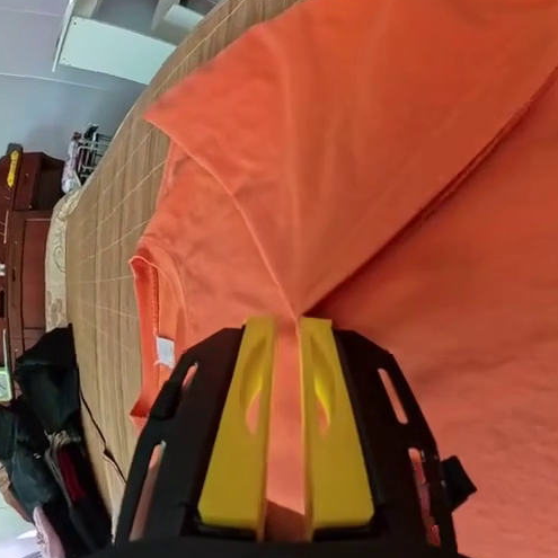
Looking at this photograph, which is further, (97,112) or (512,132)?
(97,112)

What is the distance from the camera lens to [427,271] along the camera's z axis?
14.5 cm

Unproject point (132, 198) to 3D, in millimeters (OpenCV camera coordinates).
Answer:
(-266, -153, 549)

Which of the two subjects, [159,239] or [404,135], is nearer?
[404,135]

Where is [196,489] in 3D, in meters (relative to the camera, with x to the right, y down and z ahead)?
(-0.019, 0.046, 0.060)

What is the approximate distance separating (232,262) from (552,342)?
9.24 inches

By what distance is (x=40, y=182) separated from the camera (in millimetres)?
1782

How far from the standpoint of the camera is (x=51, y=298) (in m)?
1.638

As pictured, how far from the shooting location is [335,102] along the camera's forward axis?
0.598ft

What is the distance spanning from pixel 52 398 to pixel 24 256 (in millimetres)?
933

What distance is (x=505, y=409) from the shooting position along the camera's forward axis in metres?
0.115

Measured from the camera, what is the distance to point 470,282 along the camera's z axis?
130mm

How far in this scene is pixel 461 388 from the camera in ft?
0.431

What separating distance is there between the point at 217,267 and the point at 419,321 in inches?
7.76

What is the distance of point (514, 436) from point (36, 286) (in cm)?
223.0

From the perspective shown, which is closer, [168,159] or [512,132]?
[512,132]

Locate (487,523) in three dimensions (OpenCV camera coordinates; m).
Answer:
(0.107, 0.118, 0.107)

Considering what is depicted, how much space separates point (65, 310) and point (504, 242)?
6.594ft

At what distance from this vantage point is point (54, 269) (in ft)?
5.391

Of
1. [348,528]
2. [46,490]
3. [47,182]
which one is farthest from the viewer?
[47,182]

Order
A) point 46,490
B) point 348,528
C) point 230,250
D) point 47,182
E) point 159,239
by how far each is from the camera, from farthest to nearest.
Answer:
1. point 47,182
2. point 46,490
3. point 159,239
4. point 230,250
5. point 348,528

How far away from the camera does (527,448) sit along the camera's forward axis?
104 millimetres
